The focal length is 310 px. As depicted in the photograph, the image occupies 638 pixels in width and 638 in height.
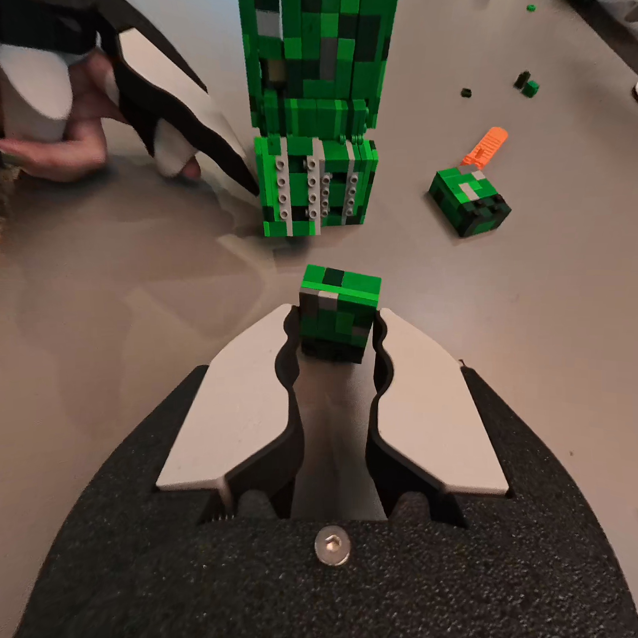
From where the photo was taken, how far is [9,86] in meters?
0.161

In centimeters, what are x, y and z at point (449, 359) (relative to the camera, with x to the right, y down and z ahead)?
(4.1, 1.3, 9.3)

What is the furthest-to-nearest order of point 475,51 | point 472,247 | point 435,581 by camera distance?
point 475,51 > point 472,247 > point 435,581

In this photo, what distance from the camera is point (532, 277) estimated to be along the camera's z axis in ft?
0.651

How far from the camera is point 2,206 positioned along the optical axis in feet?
0.666

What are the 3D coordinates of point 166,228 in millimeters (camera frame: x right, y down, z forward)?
(-96, -57, 204)

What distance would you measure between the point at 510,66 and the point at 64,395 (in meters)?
0.463

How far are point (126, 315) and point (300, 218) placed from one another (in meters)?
0.111

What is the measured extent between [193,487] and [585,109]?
43.1 centimetres

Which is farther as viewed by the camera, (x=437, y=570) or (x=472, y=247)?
(x=472, y=247)

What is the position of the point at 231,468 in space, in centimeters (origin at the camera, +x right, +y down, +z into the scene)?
(-1.8, 3.2, 6.4)

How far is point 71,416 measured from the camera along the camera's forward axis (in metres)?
0.150

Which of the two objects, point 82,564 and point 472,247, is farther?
point 472,247

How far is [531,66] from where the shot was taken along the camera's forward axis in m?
0.319

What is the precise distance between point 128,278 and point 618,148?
0.405m

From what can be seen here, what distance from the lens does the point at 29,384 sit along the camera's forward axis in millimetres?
157

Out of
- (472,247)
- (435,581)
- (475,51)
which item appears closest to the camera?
(435,581)

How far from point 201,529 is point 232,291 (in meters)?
0.146

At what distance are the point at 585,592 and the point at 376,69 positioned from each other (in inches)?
7.82

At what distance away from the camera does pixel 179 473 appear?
0.210ft

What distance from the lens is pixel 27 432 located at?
14.7 cm

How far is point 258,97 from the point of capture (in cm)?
16.1
